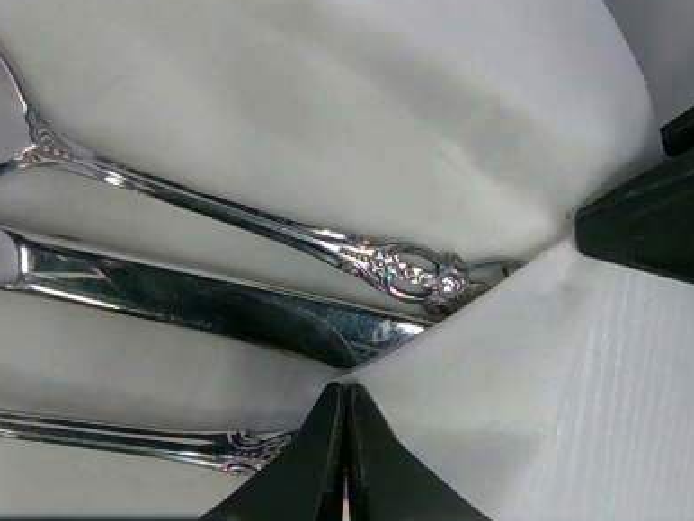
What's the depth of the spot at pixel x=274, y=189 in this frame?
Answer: 5.5 in
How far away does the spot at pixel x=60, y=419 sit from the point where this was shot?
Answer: 5.4 in
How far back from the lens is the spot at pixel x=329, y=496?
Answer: 3.5 in
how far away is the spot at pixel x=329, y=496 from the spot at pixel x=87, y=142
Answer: 3.2 in
